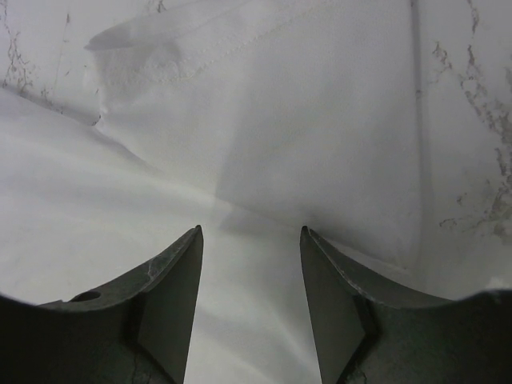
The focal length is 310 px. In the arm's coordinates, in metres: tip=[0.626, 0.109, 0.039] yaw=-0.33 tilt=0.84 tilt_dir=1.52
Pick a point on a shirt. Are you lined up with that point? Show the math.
Shirt: at (264, 120)
Where the gripper would land if it went straight down: (260, 229)
Error right in the image ≈ 0.003 m
Error up in the image ≈ 0.056 m
Image right, in the arm's axes = (cos(yaw), sin(yaw)) = (cos(-0.33), sin(-0.33)) = (0.946, -0.324)
Image up, in the arm's axes = (-sin(yaw), cos(yaw)) = (0.324, 0.946)
Move = error right · image right + error up · image up = 0.003 · (0.946, -0.324) + 0.056 · (0.324, 0.946) = (0.021, 0.052) m
Goal = tip + move = (0.626, 0.109) + (0.021, 0.052) = (0.647, 0.161) m
Length of the move = √(0.021² + 0.052²) = 0.056 m
Lined up (within 0.02 m)? 0.056 ≥ 0.02, so no
